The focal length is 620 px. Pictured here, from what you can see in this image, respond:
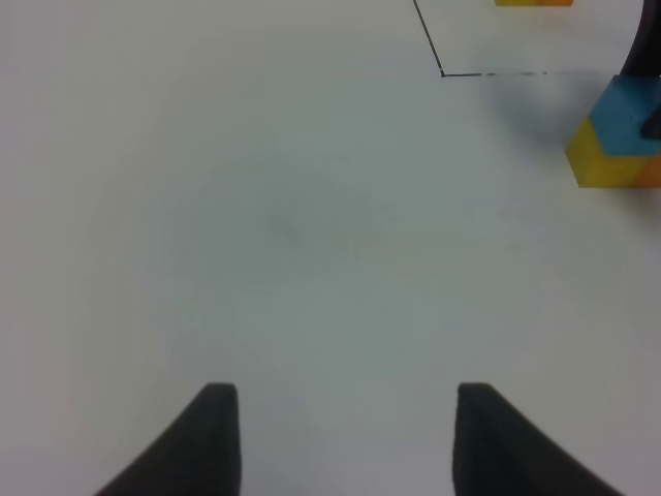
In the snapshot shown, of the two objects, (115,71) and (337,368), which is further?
(115,71)

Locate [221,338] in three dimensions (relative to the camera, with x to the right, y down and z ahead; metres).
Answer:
(-0.068, 0.052, 0.374)

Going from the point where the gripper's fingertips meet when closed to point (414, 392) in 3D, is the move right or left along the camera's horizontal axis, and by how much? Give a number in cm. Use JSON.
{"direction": "right", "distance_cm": 4.2}

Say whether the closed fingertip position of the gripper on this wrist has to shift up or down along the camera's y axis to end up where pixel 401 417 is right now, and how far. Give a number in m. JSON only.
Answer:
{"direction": "down", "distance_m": 0.064}

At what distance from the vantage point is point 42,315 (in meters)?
0.37

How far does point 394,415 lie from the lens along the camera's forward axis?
356 mm

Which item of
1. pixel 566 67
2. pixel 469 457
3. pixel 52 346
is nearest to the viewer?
pixel 469 457

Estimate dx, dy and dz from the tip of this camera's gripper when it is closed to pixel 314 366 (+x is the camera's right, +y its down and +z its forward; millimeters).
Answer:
(-16, 37, 245)

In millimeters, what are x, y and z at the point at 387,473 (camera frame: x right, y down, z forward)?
(27, 118, 336)

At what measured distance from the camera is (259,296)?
0.39 m

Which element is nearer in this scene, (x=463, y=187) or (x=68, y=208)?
(x=68, y=208)

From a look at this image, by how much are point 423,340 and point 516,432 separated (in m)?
0.29

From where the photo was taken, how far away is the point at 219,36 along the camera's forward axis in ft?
1.78

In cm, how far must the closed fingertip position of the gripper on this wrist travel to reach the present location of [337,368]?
24.9

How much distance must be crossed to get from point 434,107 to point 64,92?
0.952 feet

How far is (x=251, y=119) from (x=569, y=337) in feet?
0.92

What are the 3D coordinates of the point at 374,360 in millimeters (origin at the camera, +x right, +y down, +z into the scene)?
(23, 65, 375)

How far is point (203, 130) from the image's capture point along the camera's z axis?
0.47 meters

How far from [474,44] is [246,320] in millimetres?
347

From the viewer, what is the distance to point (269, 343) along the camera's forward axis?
1.231 ft

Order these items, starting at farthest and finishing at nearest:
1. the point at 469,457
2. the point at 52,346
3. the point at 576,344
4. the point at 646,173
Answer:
the point at 646,173, the point at 576,344, the point at 52,346, the point at 469,457

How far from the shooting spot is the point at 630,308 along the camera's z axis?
418mm

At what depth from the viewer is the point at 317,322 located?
0.39 metres

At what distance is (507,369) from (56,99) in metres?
0.38

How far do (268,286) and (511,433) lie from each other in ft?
1.01

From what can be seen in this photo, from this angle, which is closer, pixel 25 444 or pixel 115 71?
pixel 25 444

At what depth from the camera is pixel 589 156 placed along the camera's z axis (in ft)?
1.55
